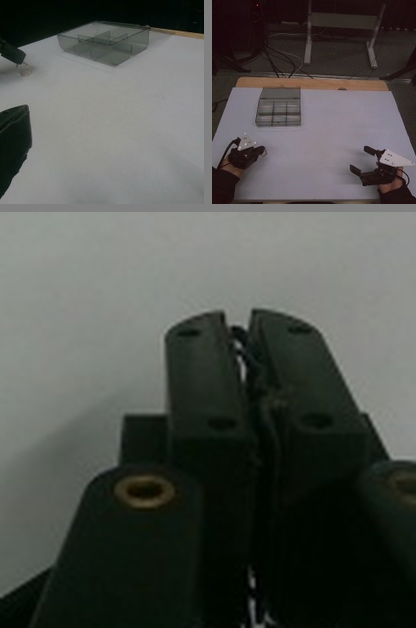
From where the camera stands, is the spot at column 219, row 418 or the spot at column 11, row 230 closer?
the spot at column 219, row 418
Any idea how far the spot at column 390, row 586 is from the spot at column 189, row 263 (centimeters)?
10.1 cm
Where along the depth axis is the spot at column 266, row 562, counting from the camera (centimeters)?
8.5 cm
I want to know how far the spot at column 390, row 586 is from the camera. Give it in centimeters.
6.8 cm
